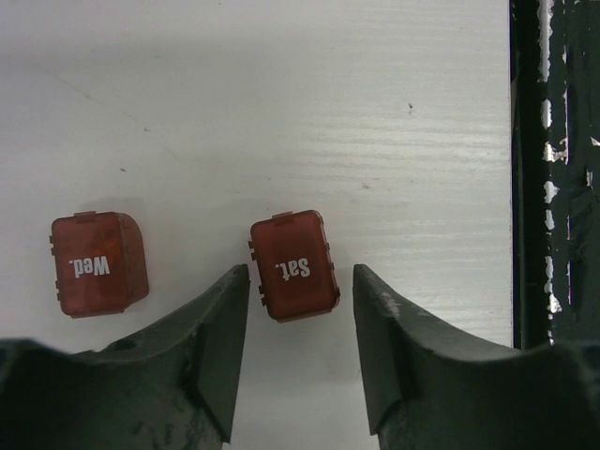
gripper opening for the red box located at (x=291, y=246) ... 0.027 m
the red box located at (x=291, y=246) actual length ... 0.039 m
distance camera to the red box located at (x=291, y=246) ... 0.136 m
